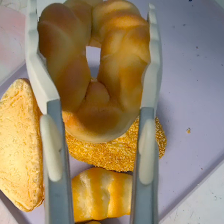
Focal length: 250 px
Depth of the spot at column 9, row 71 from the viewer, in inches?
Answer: 14.2 in
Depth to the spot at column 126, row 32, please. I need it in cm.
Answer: 14.5 cm
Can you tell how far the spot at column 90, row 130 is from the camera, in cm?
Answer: 13.6 cm
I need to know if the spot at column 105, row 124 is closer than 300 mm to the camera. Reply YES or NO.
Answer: YES
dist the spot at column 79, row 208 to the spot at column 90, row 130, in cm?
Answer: 17.6 cm
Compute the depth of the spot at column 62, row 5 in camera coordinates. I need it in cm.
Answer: 13.9 cm
